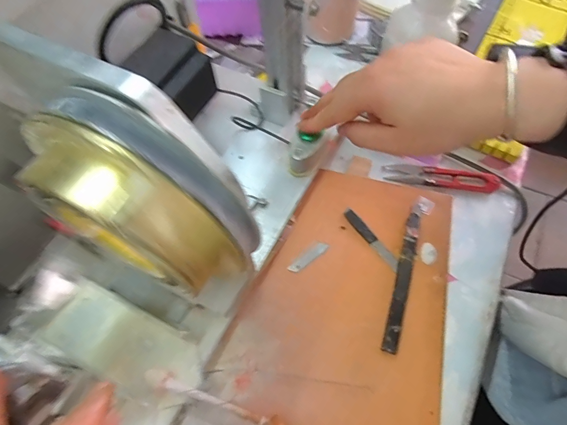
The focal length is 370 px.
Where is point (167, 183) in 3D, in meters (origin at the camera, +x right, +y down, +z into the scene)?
(-0.044, -0.011, 0.141)

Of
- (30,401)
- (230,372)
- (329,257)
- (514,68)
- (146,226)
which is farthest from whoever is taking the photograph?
(329,257)

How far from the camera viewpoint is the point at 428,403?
0.891 feet

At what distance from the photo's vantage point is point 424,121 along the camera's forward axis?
248 mm

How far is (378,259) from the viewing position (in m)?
0.33

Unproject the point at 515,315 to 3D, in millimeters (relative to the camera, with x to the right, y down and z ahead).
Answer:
(210, 93, 339)

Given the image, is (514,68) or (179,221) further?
(514,68)

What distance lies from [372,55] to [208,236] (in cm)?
38.4

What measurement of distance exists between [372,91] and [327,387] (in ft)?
0.71

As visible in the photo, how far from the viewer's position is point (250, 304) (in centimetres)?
31.0

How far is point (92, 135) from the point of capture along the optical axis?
0.14 metres

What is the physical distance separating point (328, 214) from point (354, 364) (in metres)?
0.13

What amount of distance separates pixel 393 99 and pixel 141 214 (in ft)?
0.61

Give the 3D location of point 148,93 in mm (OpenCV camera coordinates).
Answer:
(-53, -47, 148)

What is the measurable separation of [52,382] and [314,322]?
18.5 centimetres

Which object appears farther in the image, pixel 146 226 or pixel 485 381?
pixel 485 381

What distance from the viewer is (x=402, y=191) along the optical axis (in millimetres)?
362

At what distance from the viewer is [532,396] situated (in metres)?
0.34

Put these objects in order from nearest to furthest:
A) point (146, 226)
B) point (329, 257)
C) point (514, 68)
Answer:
point (146, 226) → point (514, 68) → point (329, 257)

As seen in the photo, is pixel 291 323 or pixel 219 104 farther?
pixel 219 104

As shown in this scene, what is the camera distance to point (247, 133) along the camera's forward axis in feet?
1.22

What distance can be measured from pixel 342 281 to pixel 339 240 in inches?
1.48

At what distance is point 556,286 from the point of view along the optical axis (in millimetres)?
437
